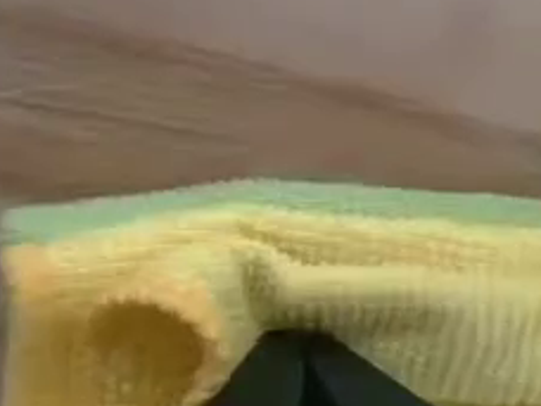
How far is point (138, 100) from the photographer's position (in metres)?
0.110

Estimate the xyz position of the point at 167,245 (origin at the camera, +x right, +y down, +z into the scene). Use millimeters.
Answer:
(-14, 6, 103)

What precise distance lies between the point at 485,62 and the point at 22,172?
7.1 cm

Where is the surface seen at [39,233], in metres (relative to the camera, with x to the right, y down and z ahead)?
(-0.033, 0.004, 0.108)

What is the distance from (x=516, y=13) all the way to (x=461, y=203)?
0.097 feet

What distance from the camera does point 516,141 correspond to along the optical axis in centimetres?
12.4

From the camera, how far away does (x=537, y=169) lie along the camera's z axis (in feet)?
0.414

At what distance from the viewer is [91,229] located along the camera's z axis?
0.346 feet

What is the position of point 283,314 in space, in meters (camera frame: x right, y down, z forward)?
(0.002, 0.015, 0.105)

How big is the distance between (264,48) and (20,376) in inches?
2.24

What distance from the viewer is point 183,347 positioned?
0.100 meters

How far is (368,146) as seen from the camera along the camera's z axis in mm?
119

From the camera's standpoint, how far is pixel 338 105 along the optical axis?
0.117 metres

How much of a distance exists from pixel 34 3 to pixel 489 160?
72 mm

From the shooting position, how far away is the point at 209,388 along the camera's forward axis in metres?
0.099

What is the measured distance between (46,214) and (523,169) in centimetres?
7.5

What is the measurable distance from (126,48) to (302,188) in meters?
0.033

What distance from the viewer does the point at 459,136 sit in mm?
122
